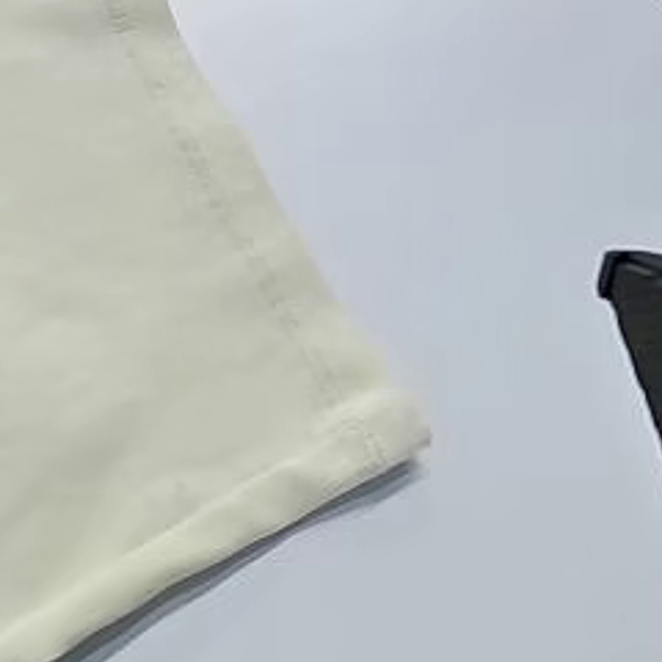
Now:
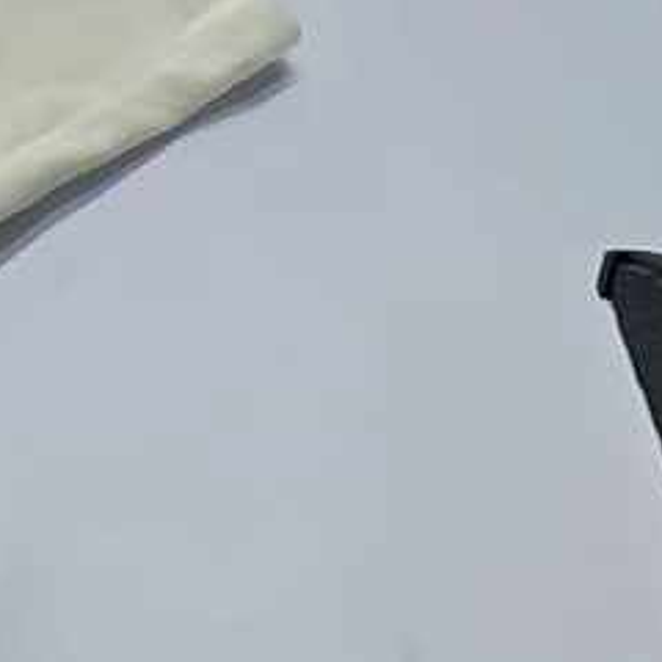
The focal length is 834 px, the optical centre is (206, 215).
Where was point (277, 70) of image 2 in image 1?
[405, 468]
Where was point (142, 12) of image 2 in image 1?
[281, 401]
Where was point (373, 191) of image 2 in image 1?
[478, 624]
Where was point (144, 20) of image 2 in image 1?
[282, 410]
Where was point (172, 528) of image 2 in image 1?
out of view
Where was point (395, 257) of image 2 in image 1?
out of view
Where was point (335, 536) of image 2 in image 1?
out of view
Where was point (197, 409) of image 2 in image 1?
out of view
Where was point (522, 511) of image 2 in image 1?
out of view
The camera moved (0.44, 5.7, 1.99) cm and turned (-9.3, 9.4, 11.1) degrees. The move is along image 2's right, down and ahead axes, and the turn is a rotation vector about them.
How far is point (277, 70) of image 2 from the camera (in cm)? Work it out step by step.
In image 1: (405, 468)
Lens distortion: small
Without the rotation = (405, 468) rotated by (9.3, -9.4, -11.1) degrees = (291, 294)
Disparity in y = 294 - 70 = 224 px
Pixels from centre = 294 - 215 = 79 px
Depth = (focal length * move down - pixels from centre * move ahead) / disparity = (834 * 5.7 - 79 * 1.99) / 224 = (4753.8 - 157.21) / 224 = 4596.59 / 224 = 20.5 cm
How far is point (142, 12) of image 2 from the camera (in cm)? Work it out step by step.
In image 1: (281, 401)
Lens distortion: small
Without the rotation = (281, 401) rotated by (9.3, -9.4, -11.1) degrees = (165, 258)
Disparity in y = 258 - 12 = 246 px
Pixels from centre = 258 - 215 = 43 px
Depth = (focal length * move down - pixels from centre * move ahead) / disparity = (834 * 5.7 - 43 * 1.99) / 246 = (4753.8 - 85.57) / 246 = 4668.23 / 246 = 19.0 cm
